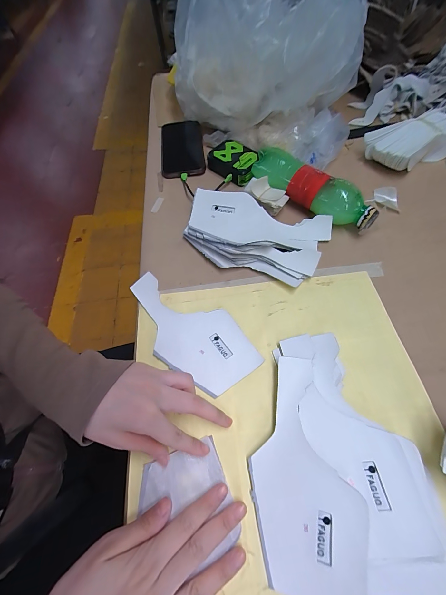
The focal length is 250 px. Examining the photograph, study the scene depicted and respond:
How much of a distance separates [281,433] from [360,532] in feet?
0.29

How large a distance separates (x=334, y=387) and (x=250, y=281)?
0.17 m

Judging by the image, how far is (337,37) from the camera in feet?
1.08

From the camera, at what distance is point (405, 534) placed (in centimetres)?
20.4

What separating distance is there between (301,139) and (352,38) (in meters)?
0.13

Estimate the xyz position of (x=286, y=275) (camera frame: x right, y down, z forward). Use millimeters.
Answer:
(87, -30, 352)

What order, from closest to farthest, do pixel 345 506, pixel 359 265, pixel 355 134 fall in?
pixel 345 506 < pixel 359 265 < pixel 355 134

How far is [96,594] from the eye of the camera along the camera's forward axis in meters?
0.18

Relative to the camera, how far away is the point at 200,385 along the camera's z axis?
0.29 metres

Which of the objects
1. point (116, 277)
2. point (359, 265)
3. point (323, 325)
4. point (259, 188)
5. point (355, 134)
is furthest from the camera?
point (116, 277)

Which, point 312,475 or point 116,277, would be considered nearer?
point 312,475

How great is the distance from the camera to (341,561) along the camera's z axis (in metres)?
0.20

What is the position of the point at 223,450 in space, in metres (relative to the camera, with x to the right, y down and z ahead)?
(0.001, 0.156, 0.260)

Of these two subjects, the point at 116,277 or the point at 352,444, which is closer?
the point at 352,444

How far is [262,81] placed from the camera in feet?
1.30

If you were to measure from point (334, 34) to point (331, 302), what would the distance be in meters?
0.34

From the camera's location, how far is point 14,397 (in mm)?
350

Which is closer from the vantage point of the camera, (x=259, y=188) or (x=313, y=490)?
(x=313, y=490)

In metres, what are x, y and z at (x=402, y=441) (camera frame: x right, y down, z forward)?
(0.168, 0.135, 0.238)

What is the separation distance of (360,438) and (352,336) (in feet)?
0.38

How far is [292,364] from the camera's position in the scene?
0.28 meters

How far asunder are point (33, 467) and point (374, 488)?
0.38m

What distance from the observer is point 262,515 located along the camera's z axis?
228 mm
